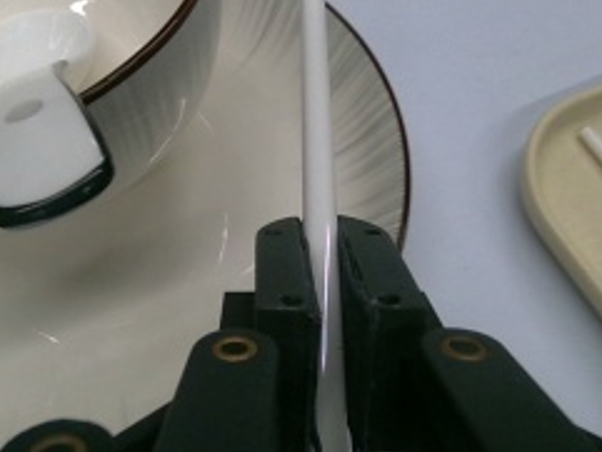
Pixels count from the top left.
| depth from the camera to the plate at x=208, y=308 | 14.6 cm |
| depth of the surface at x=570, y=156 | 17.8 cm |
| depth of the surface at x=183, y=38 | 10.7 cm |
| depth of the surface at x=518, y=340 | 15.2 cm |
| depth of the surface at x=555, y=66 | 20.0 cm |
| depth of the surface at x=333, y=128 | 16.4 cm |
